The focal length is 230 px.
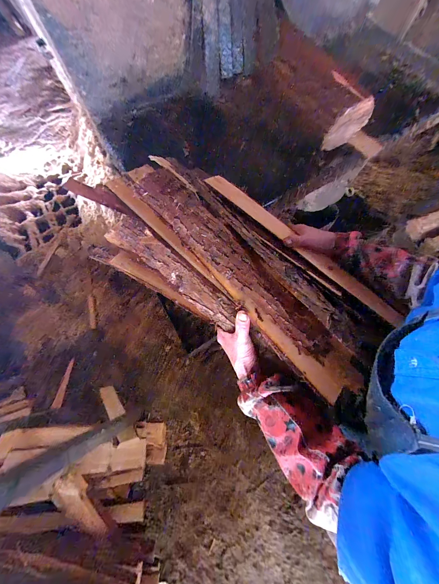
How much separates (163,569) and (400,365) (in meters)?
1.425

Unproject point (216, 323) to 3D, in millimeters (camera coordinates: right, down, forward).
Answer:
(-6, 55, 425)

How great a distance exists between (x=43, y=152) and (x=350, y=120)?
2.587m

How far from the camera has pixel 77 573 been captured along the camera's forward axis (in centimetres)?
69.6

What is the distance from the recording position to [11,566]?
0.690 meters

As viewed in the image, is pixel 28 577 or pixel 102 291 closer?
pixel 28 577

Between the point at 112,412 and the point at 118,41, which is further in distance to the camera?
the point at 112,412

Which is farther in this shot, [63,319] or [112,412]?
[63,319]

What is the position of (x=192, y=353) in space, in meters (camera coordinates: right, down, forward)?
(-0.155, 0.352, 1.358)

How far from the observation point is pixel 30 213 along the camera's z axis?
5.612 feet

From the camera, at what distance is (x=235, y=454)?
1211mm

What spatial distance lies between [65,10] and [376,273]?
91.9 centimetres

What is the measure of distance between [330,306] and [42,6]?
2.881 ft

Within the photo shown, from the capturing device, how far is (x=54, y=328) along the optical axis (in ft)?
4.582

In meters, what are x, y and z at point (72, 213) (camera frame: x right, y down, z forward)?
(-1.200, -0.653, 1.853)

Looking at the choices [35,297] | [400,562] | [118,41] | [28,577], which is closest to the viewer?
[400,562]

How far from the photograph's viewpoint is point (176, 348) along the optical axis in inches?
53.08

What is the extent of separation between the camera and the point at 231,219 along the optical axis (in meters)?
0.411

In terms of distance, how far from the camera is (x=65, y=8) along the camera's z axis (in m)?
0.505

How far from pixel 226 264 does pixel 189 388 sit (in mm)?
1136

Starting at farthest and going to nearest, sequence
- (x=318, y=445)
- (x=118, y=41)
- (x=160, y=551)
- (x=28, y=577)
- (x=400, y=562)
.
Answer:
(x=160, y=551)
(x=28, y=577)
(x=118, y=41)
(x=318, y=445)
(x=400, y=562)

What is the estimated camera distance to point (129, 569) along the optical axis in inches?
29.42

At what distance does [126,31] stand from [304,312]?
848 mm
